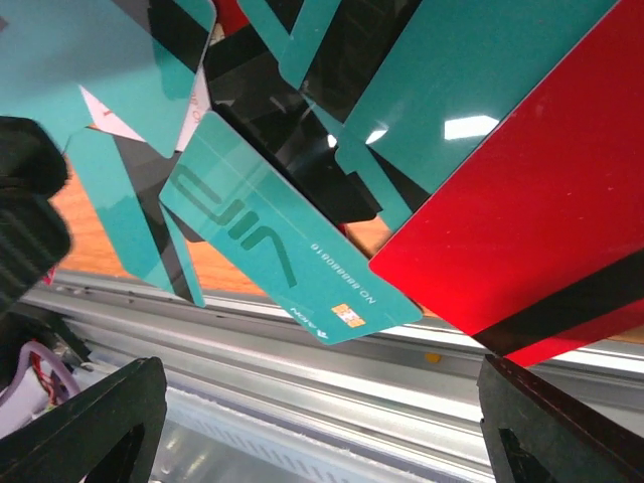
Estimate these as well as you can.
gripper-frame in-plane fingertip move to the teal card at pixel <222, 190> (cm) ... 3.1 to the left, 3.2 up
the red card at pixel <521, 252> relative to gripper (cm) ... 4.4 to the right, 3.1 up, 0.7 forward
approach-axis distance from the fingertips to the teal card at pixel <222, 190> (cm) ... 4.7
